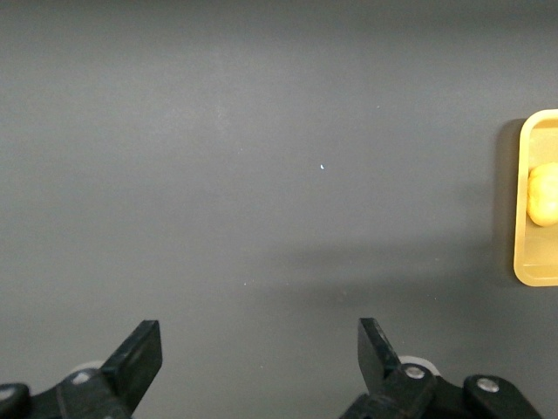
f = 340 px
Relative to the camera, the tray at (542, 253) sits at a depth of 20.9 in.
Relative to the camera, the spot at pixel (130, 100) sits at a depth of 19.7 in.
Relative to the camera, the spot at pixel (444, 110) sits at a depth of 19.9 in.
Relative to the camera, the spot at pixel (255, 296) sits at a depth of 21.4 in.
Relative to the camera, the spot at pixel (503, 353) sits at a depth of 22.0 in.
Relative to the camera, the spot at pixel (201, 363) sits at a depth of 21.9 in.
